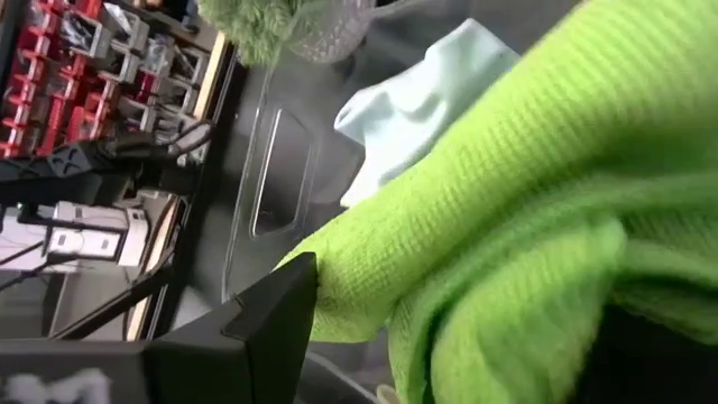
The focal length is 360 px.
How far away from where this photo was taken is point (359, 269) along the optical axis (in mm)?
96

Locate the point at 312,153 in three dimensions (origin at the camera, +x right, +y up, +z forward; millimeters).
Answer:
(-47, 48, 349)

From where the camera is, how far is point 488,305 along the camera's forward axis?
0.077m

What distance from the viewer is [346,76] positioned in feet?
1.093

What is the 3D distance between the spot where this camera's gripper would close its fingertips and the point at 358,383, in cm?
18.1

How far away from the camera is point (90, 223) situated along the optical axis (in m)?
3.075

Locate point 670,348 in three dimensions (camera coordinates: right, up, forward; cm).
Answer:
(4.4, -2.1, 5.2)

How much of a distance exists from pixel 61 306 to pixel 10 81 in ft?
10.912

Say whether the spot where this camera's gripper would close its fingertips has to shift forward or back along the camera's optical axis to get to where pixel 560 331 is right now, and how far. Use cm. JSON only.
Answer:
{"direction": "back", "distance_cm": 4.1}

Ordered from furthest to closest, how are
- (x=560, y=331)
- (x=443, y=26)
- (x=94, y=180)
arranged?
(x=94, y=180), (x=443, y=26), (x=560, y=331)

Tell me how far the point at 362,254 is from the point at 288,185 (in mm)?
282

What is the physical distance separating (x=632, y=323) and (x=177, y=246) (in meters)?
0.532

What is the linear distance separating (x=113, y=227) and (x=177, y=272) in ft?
10.926

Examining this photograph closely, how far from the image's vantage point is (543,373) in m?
0.072

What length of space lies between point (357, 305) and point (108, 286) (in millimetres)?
4144

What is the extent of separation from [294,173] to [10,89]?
6.133 feet

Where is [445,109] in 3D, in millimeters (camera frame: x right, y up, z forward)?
(40, 45, 174)

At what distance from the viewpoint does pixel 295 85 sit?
1.288 feet

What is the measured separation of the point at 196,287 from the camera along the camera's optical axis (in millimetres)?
470

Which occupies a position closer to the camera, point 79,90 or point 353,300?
point 353,300

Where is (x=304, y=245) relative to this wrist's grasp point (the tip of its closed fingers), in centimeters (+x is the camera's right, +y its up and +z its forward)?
(-2.8, 0.5, 0.4)

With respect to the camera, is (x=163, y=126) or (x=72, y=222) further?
(x=72, y=222)

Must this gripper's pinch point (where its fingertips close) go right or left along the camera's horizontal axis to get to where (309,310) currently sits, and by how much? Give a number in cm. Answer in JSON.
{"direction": "left", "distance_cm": 2.4}

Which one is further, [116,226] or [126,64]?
[116,226]

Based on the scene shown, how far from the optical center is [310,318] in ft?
0.314

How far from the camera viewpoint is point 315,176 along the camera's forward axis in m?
0.339

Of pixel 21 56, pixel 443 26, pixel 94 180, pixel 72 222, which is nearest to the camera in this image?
pixel 443 26
